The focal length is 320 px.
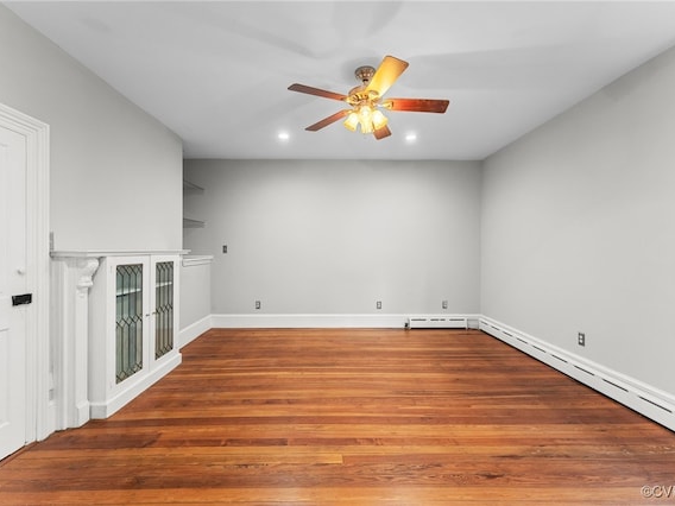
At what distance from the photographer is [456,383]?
115 inches

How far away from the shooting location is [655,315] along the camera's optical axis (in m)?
2.32

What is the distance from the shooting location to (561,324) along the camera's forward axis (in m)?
3.24

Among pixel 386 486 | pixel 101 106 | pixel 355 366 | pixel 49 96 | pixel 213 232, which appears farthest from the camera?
pixel 213 232

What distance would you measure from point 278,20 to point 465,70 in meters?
1.43

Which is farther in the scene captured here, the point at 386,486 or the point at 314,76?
the point at 314,76

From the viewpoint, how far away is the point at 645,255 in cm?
238

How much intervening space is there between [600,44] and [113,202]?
151 inches

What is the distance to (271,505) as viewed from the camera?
1.52 meters

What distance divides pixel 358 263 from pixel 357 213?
30.3 inches

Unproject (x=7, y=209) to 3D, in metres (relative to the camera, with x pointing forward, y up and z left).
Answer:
(1.82, 0.25, 1.90)

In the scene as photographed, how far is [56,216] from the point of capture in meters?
2.14

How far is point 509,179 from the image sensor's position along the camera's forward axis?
13.9 feet

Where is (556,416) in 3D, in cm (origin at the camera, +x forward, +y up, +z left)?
(233, -119, -159)

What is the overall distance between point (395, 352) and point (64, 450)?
3004 mm

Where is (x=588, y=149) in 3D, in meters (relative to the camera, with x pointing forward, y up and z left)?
(2.90, 0.94, -2.27)

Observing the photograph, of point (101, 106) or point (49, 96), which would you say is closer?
point (49, 96)

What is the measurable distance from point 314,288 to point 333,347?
46.8 inches

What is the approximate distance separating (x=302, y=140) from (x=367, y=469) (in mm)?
3445

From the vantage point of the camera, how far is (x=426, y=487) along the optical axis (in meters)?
1.64

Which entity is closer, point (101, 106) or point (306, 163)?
point (101, 106)

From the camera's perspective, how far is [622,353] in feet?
8.41

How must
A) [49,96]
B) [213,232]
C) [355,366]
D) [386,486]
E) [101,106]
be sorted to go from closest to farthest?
[386,486], [49,96], [101,106], [355,366], [213,232]
